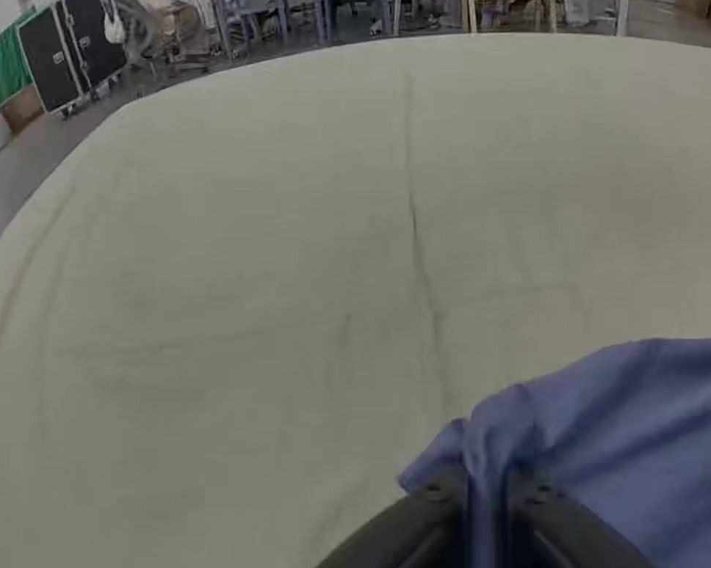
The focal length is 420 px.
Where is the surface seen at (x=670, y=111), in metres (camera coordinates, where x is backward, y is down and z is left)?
(-0.463, -0.273, -0.452)

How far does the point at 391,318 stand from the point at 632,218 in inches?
9.69

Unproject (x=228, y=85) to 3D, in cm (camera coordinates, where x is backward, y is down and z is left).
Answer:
(-90.0, -44.9, 32.0)

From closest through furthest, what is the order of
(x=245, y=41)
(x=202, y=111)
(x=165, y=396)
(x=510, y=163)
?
(x=165, y=396)
(x=510, y=163)
(x=202, y=111)
(x=245, y=41)

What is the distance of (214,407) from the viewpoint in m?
0.299

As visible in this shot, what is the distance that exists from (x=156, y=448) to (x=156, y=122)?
787mm

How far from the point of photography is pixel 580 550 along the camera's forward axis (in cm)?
7.1

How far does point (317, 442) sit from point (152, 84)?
436.3cm

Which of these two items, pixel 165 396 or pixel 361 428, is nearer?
pixel 361 428

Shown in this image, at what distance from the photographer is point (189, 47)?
3339mm

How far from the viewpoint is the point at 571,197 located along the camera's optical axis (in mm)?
364

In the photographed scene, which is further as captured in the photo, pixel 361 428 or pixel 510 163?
pixel 510 163

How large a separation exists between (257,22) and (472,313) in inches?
167.93

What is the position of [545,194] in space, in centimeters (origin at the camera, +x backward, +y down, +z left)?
(-37.6, -9.2, -18.4)

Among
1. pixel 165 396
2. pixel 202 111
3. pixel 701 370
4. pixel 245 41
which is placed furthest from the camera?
pixel 245 41

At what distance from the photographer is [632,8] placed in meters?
3.376

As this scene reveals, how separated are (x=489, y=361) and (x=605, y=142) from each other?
350mm

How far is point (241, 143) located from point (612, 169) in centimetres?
51.7

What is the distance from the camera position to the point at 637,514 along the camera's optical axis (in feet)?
0.421

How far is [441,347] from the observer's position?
285mm

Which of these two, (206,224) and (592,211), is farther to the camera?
(206,224)

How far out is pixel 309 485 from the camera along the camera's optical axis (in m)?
0.241

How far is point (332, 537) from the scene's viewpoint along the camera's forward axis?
21.5 centimetres
